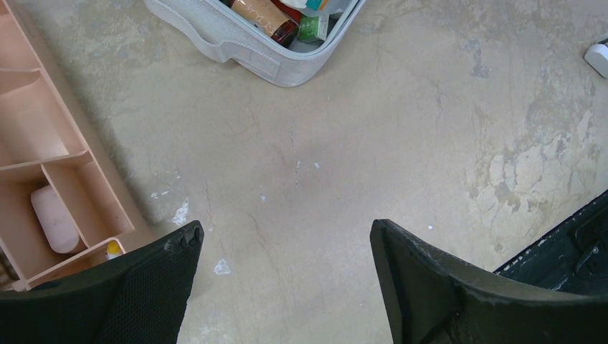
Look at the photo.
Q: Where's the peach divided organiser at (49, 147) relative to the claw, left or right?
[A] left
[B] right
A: A
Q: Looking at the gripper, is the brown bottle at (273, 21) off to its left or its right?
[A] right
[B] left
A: B
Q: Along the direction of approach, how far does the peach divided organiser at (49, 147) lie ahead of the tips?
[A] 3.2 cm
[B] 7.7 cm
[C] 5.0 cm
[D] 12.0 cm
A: D
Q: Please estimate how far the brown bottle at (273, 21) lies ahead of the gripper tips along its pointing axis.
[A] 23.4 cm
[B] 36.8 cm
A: A
